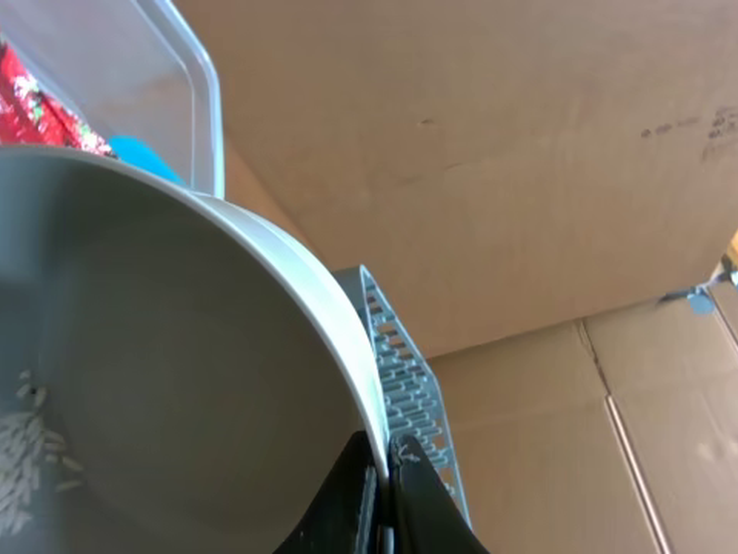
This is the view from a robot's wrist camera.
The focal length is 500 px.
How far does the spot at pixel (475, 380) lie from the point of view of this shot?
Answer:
~125.6 centimeters
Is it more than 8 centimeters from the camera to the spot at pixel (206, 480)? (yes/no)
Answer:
yes
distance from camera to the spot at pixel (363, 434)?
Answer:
~8.9 centimeters
